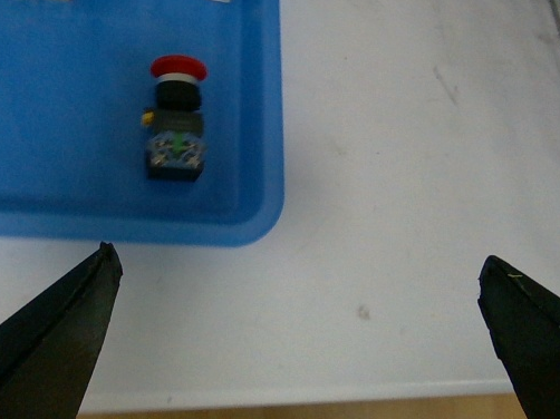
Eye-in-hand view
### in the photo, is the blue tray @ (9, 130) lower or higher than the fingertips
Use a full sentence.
In the photo, the blue tray @ (9, 130) appears higher than the fingertips.

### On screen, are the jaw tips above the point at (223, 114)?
No.

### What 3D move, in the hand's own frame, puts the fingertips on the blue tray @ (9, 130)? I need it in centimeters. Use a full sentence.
It's 16 cm to the left, 5 cm down and 17 cm forward in the gripper's frame.

